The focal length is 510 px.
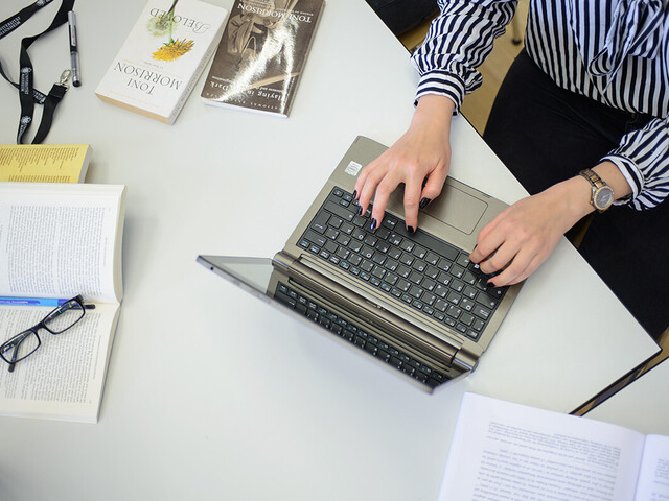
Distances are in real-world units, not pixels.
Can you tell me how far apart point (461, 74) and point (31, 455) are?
88 centimetres

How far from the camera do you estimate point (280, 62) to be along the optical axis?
2.99ft

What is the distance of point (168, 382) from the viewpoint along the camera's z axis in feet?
2.45

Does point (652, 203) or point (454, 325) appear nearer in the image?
point (454, 325)

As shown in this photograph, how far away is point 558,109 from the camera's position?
103 cm

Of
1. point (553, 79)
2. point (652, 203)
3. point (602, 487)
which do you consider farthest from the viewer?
point (553, 79)

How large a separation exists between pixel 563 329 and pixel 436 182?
0.90ft

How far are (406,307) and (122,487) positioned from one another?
1.51 ft

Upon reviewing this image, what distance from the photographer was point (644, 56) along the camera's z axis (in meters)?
0.78

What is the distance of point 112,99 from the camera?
92 centimetres

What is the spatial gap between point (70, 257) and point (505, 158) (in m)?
0.82

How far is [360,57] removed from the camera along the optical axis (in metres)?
0.92

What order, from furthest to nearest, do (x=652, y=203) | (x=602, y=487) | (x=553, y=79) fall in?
1. (x=553, y=79)
2. (x=652, y=203)
3. (x=602, y=487)

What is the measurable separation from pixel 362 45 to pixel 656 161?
521 millimetres

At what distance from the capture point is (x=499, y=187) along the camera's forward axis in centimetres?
79

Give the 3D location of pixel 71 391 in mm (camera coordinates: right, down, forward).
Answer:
(-378, 204, 748)

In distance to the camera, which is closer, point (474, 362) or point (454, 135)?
point (474, 362)

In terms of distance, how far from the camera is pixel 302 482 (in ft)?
2.26

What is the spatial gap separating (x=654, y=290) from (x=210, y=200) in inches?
32.5

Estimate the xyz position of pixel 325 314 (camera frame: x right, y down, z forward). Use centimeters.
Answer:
(-1, 9, 74)

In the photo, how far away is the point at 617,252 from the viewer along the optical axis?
3.21ft

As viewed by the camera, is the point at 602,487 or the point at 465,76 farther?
the point at 465,76

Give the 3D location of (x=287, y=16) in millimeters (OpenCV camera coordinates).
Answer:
(-85, -432, 949)
